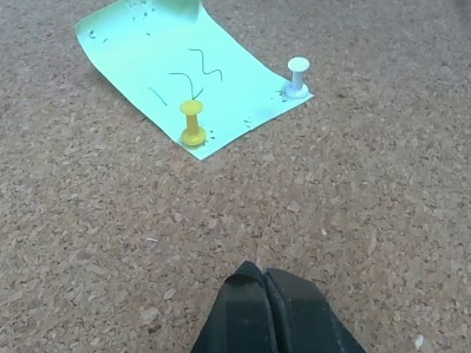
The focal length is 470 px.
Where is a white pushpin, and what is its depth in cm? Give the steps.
Position in the image: (294, 90)
Endpoints: (296, 57), (296, 98)
Span in the image = 98 − 57 = 41 px
Physical span ≈ 1.3 cm
Distance = focal length × physical span / span in the image = 470 × 1.3 / 41 = 14.9 cm
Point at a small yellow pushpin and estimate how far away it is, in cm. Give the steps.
Position in the image: (193, 137)
Endpoints: (192, 99), (194, 146)
Span in the image = √((194 − 192)² + (146 − 99)²) = 47 px
Physical span ≈ 1.4 cm
Distance = focal length × physical span / span in the image = 470 × 1.4 / 47 = 14.0 cm
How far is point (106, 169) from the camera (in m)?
0.136
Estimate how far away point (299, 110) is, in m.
0.152
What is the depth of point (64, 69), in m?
0.176
